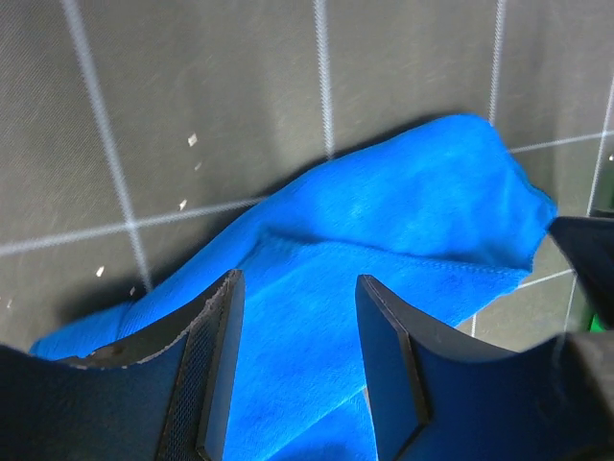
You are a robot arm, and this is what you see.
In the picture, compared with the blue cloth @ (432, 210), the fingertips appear lower.
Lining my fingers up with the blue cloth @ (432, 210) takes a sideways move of 0.080 m right.
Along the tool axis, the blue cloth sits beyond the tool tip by 0.074 m.
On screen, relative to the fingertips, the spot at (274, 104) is higher.
